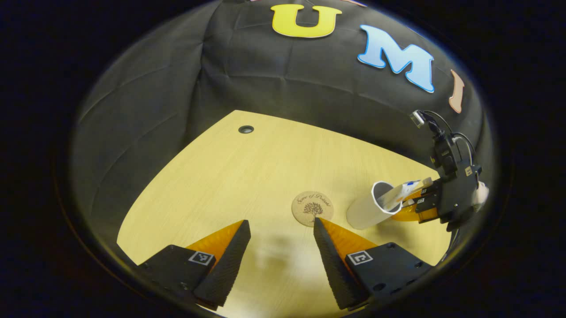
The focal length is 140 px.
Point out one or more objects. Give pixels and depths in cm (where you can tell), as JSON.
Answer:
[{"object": "toothpaste tube", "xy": [400, 192]}, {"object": "wooden desk", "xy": [229, 177], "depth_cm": 35.4}, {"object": "round cork coaster", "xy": [312, 208], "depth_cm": 31.1}, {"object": "cup", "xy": [363, 213], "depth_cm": 24.4}]

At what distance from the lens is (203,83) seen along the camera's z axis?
0.672 metres

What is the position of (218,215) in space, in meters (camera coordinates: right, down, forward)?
(-0.146, 0.141, 0.271)

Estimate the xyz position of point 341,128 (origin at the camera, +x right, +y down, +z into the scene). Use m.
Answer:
(0.288, -0.181, 0.637)

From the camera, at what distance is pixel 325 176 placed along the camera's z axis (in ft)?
1.285

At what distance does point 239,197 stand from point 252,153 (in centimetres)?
16.8

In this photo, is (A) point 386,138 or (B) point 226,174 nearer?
(B) point 226,174

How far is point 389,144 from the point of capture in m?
0.581

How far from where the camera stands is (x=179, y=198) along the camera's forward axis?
27.7cm

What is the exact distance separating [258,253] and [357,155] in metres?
0.482

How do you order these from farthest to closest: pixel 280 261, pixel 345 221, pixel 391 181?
1. pixel 391 181
2. pixel 345 221
3. pixel 280 261

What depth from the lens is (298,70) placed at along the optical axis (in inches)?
20.14

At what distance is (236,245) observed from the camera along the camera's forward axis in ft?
0.308

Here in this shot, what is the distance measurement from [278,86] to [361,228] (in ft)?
2.324

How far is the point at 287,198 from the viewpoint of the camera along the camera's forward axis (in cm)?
32.8

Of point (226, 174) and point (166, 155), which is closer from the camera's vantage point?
point (226, 174)

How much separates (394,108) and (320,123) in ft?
1.295

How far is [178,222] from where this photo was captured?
0.757 feet
